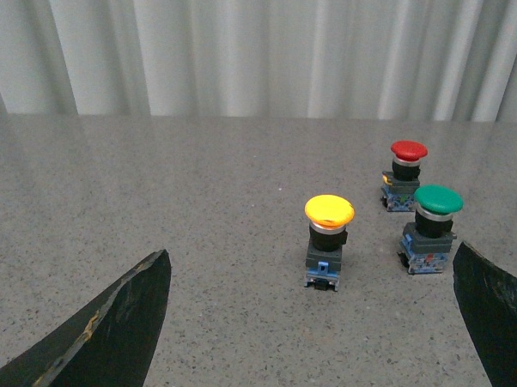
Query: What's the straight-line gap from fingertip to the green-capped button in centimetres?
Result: 21.6 centimeters
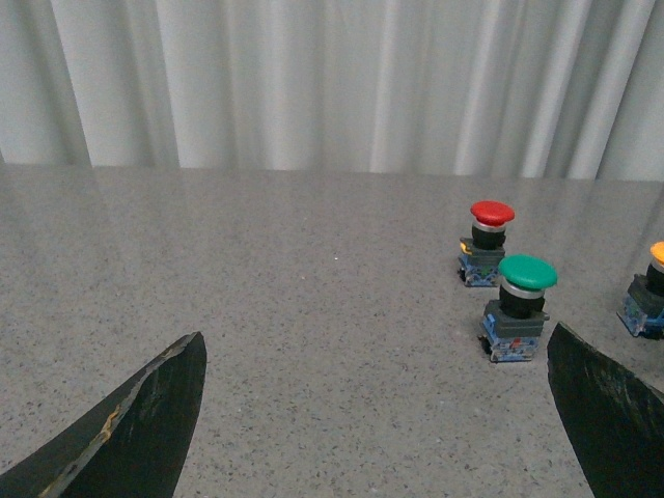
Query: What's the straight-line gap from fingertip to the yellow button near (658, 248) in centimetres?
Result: 31.5 centimeters
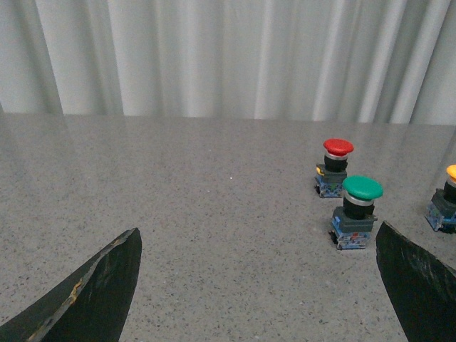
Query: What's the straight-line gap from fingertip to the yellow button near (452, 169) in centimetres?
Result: 31.8 centimeters
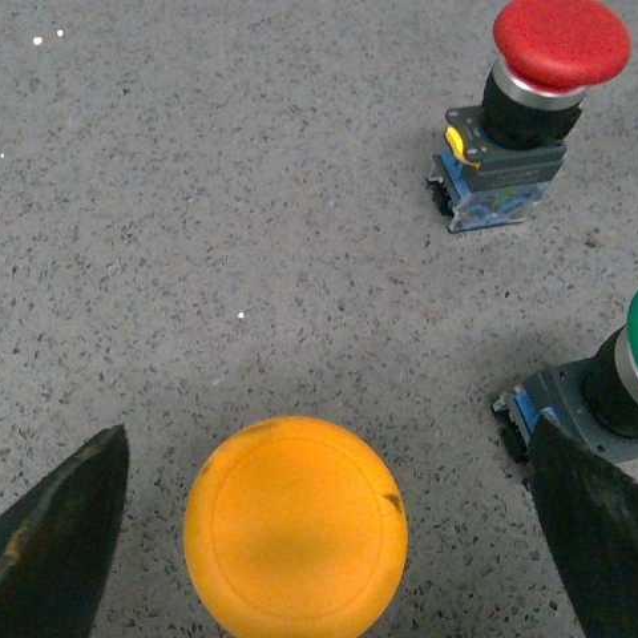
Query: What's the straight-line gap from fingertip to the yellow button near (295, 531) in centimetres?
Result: 2.2 centimeters
